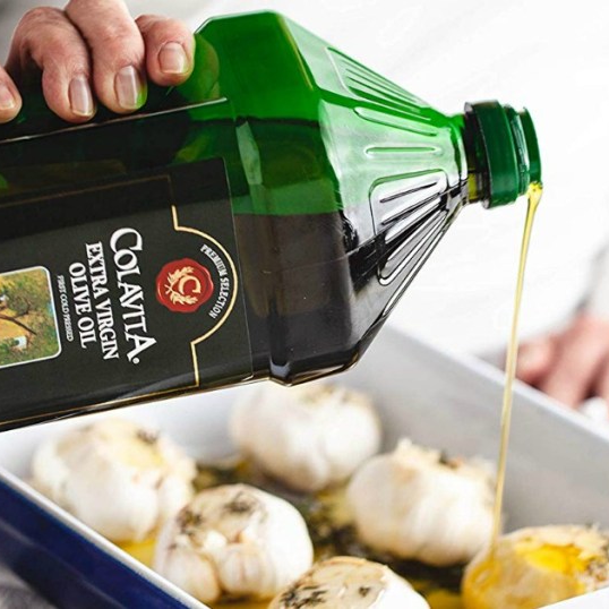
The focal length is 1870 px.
- Tell me how far into the scene the bottle label @ (86,296) sits, measured from the camera. I need it in centimetres.
- 64.7 centimetres
- What's the distance from my viewpoint to the green bottle cap @ (506,149)? I need it in centimetres.
- 68.7 centimetres
- Give the depth of the point at (275,354) relative to the camera. I need it in centimetres.
- 67.6 centimetres
